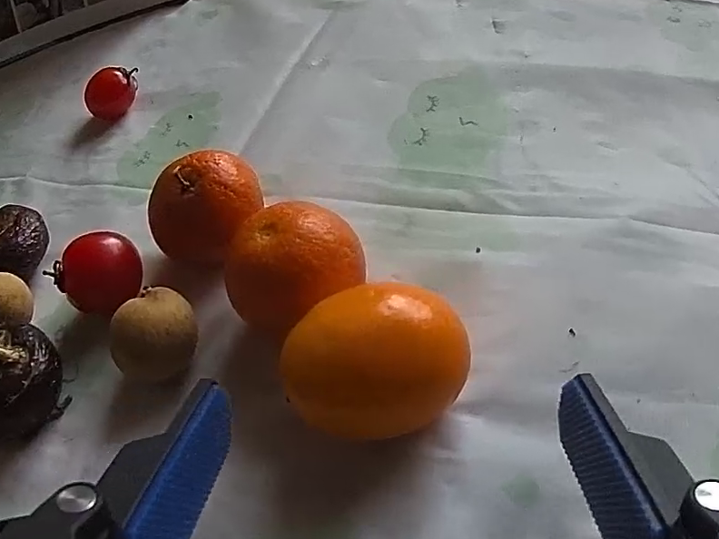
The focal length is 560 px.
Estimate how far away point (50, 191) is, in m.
0.224
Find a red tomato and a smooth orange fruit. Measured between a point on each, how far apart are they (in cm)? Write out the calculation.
Red tomato: pixel (100, 268), depth ≈ 16.0 cm
Smooth orange fruit: pixel (378, 358), depth ≈ 11.6 cm
Offset across the image ≈ 9.2 cm
Depth offset = 16.0 - 11.6 = 4.4 cm
Distance = sqrt(offset across the image^2 + depth offset^2) = sqrt(9.2^2 + 4.4^2) = 10.2 cm
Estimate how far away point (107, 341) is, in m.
0.165
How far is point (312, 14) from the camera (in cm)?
29.8
